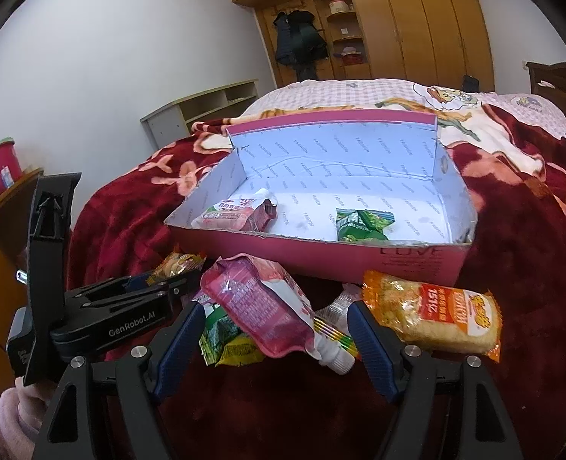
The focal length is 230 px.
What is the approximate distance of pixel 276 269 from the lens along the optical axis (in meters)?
0.126

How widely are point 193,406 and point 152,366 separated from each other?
0.317 ft

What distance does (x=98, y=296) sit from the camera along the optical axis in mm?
150

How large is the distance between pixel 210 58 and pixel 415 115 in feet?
8.015

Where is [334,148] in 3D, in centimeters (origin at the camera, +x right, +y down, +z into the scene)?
(6.4, -10.1, 27.5)

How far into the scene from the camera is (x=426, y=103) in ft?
1.992

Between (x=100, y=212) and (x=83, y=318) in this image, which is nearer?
(x=83, y=318)

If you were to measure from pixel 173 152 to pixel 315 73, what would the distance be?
3109 mm

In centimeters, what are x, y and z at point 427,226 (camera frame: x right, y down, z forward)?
(13.8, -0.5, 19.2)

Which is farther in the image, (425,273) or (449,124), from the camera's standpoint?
(449,124)

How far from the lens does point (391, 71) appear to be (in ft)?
6.543

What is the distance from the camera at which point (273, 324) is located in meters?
0.104

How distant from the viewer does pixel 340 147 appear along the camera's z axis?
27.0 centimetres

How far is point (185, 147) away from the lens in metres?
0.557

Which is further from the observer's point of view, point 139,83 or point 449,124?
point 139,83

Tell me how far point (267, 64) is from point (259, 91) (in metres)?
0.598

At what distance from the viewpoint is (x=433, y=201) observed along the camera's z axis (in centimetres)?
21.6
